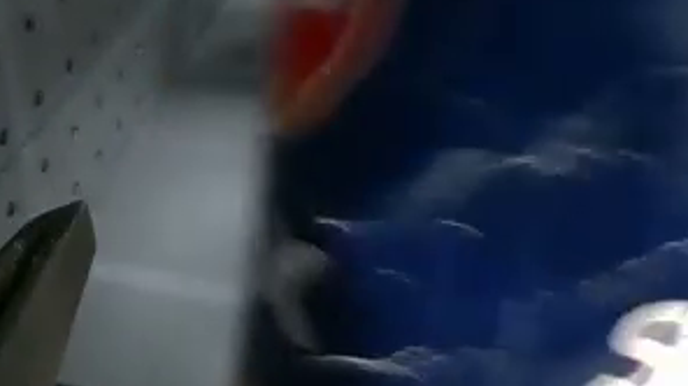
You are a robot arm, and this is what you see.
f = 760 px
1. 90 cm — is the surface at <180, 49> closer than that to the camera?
Yes.
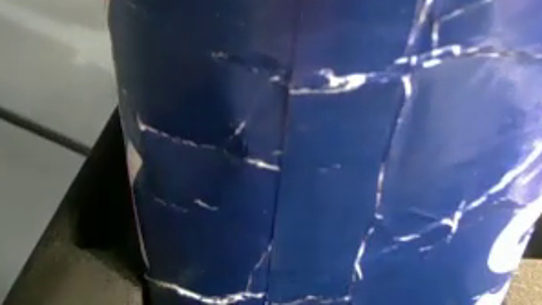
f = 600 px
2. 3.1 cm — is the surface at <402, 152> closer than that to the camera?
No.
